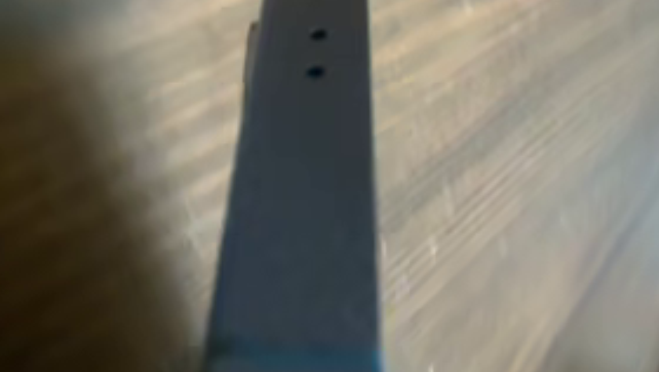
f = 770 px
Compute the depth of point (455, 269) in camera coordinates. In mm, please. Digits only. 198
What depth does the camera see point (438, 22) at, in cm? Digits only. 16.3
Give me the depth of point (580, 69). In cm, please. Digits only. 23.4
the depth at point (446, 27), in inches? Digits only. 6.5
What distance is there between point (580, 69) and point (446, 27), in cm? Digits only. 8.4
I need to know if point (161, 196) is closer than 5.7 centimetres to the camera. Nope
